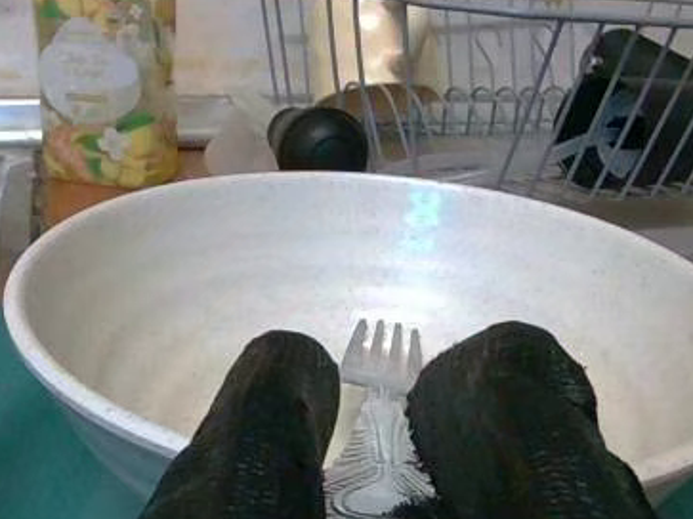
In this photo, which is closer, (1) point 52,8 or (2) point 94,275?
(2) point 94,275

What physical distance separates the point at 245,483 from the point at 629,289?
160 millimetres

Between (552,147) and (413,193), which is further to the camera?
(552,147)

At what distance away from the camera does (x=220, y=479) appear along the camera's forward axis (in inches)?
2.66

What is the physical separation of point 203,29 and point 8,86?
14.8cm

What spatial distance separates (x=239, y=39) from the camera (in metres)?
0.592

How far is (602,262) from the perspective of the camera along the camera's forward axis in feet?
0.699

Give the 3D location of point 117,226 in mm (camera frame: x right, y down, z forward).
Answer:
(-64, -9, 211)

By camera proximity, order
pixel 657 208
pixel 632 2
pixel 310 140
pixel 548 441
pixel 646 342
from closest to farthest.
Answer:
pixel 548 441, pixel 646 342, pixel 310 140, pixel 657 208, pixel 632 2

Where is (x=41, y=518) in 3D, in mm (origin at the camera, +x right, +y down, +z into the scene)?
(-73, 62, 179)

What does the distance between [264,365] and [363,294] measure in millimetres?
151

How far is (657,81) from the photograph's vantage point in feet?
1.369

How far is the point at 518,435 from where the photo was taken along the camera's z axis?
0.073 m

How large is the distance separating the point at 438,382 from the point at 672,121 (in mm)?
389

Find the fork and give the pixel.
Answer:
[377, 378]

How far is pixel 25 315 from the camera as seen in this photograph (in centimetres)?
14.9

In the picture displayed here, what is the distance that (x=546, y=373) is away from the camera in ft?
0.280

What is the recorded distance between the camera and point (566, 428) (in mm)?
73
